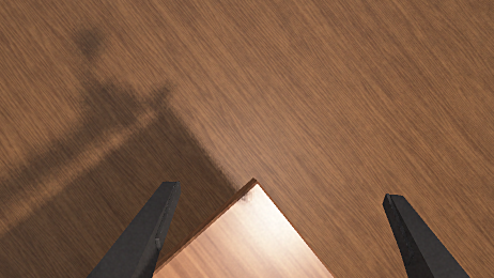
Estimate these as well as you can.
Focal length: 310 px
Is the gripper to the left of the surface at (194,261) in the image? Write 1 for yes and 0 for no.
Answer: 0
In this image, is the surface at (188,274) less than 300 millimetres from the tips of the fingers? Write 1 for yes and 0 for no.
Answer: 1
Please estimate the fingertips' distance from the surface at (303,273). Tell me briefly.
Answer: The separation between the fingertips and the surface at (303,273) measures 178 millimetres.
